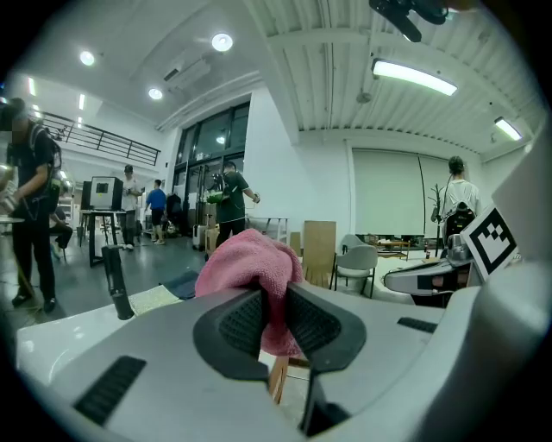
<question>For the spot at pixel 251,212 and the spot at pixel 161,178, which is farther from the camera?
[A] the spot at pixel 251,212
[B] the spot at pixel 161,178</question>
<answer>[B] the spot at pixel 161,178</answer>
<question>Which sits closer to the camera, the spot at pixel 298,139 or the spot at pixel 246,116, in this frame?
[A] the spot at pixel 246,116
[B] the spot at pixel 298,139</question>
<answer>[B] the spot at pixel 298,139</answer>
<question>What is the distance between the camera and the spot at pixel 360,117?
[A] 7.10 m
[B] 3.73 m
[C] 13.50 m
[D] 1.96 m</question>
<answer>[D] 1.96 m</answer>
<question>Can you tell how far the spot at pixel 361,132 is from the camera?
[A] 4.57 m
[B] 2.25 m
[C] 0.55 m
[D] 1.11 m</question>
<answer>[B] 2.25 m</answer>
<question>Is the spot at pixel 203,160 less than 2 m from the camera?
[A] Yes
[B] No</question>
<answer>[B] No</answer>
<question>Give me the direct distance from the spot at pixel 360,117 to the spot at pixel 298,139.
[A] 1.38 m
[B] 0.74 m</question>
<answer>[A] 1.38 m</answer>
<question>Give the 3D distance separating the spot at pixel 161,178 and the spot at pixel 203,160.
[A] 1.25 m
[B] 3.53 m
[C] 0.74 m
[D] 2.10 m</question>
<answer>[D] 2.10 m</answer>
